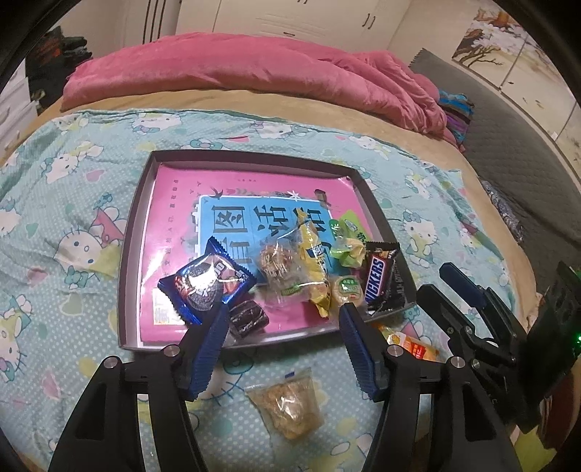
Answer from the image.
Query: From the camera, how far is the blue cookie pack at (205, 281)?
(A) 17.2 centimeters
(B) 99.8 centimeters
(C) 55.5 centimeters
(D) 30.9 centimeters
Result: (A) 17.2 centimeters
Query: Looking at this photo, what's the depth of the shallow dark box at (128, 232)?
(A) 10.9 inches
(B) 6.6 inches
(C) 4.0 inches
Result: (B) 6.6 inches
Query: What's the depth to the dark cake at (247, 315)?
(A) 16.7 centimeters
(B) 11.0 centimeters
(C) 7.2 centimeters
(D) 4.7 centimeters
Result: (A) 16.7 centimeters
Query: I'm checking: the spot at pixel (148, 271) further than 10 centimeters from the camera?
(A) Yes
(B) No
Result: (A) Yes
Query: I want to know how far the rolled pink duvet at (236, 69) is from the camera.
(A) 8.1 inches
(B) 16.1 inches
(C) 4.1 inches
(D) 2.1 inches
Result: (B) 16.1 inches
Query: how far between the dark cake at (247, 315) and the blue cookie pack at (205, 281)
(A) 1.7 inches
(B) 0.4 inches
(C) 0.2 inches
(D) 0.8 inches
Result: (A) 1.7 inches
